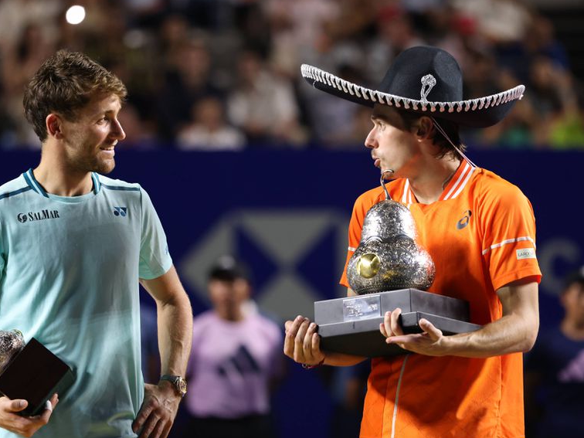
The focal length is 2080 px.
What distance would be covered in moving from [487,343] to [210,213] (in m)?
9.66

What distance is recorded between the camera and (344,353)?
6.43 metres

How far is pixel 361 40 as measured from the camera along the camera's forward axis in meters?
20.8

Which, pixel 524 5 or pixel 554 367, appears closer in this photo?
pixel 554 367

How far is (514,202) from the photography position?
6.02 meters

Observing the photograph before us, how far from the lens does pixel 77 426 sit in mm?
6023

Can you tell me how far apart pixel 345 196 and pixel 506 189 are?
30.5ft

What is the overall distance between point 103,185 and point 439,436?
133 centimetres

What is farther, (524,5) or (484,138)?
(524,5)

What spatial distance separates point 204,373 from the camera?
15017 mm

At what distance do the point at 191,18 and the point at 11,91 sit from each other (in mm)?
4279

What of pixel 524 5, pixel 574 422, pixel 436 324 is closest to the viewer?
pixel 436 324

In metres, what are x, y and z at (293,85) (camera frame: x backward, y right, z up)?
(-19.47, 0.02, 1.25)

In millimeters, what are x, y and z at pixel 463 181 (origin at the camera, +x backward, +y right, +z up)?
(-6351, 523, 116)

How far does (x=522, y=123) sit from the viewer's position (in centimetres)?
1864

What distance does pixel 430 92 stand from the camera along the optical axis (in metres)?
6.28

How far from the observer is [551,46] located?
72.9 feet

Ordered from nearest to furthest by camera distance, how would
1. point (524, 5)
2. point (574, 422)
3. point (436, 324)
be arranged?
point (436, 324)
point (574, 422)
point (524, 5)

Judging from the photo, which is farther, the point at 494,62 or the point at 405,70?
the point at 494,62

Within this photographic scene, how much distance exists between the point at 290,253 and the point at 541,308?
1.96 m

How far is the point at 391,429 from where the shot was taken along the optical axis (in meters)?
6.17

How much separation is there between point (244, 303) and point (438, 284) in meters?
8.95

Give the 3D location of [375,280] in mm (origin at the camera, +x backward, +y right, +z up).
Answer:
(-5938, 240, -177)
